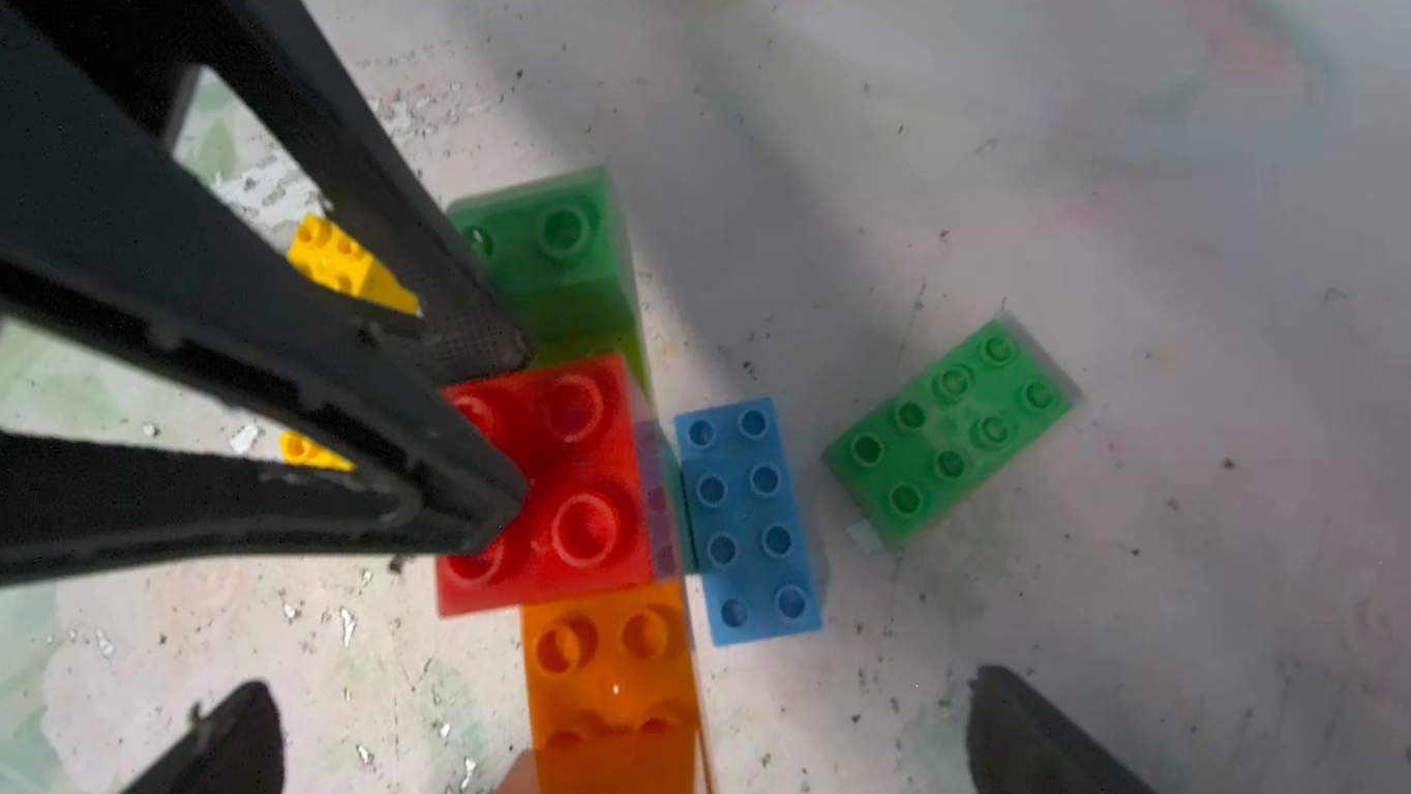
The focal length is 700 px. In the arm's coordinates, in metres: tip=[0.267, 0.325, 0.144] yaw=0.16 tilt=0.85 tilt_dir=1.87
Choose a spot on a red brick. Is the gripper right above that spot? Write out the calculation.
Red brick: at (569, 482)
Going straight down, the gripper lands at: (632, 688)
Offset right in the image ≈ -0.006 m
Offset up in the image ≈ 0.027 m
Image right, in the arm's axes = (cos(yaw), sin(yaw)) = (cos(0.16), sin(0.16)) = (0.987, 0.159)
Image up, in the arm's axes = (-sin(yaw), cos(yaw)) = (-0.159, 0.987)
Move = offset right * image right + offset up * image up = -0.006 * (0.987, 0.159) + 0.027 * (-0.159, 0.987) = (-0.010, 0.026) m
Target = tip + move = (0.267, 0.325) + (-0.010, 0.026) = (0.257, 0.351) m
Length of the move = sqrt((-0.010)^2 + 0.026^2) = 0.028 m
Lined up (within 0.02 m)? 0.028 >= 0.02, so no
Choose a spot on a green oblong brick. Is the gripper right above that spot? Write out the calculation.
Green oblong brick: at (948, 429)
Going straight down, the gripper lands at: (632, 688)
Offset right in the image ≈ 0.082 m
Offset up in the image ≈ 0.059 m
Image right, in the arm's axes = (cos(yaw), sin(yaw)) = (cos(0.16), sin(0.16)) = (0.987, 0.159)
Image up, in the arm's axes = (-sin(yaw), cos(yaw)) = (-0.159, 0.987)
Move = offset right * image right + offset up * image up = 0.082 * (0.987, 0.159) + 0.059 * (-0.159, 0.987) = (0.072, 0.071) m
Target = tip + move = (0.267, 0.325) + (0.072, 0.071) = (0.339, 0.396) m
Length of the move = sqrt(0.072^2 + 0.071^2) = 0.101 m
Lined up (within 0.02 m)? 0.101 >= 0.02, so no
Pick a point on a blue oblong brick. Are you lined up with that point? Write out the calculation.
Blue oblong brick: at (746, 520)
Going straight down, the gripper lands at: (632, 688)
Offset right in the image ≈ 0.023 m
Offset up in the image ≈ 0.034 m
Image right, in the arm's axes = (cos(yaw), sin(yaw)) = (cos(0.16), sin(0.16)) = (0.987, 0.159)
Image up, in the arm's axes = (-sin(yaw), cos(yaw)) = (-0.159, 0.987)
Move = offset right * image right + offset up * image up = 0.023 * (0.987, 0.159) + 0.034 * (-0.159, 0.987) = (0.017, 0.037) m
Target = tip + move = (0.267, 0.325) + (0.017, 0.037) = (0.284, 0.362) m
Length of the move = sqrt(0.017^2 + 0.037^2) = 0.041 m
Lined up (within 0.02 m)? 0.041 >= 0.02, so no
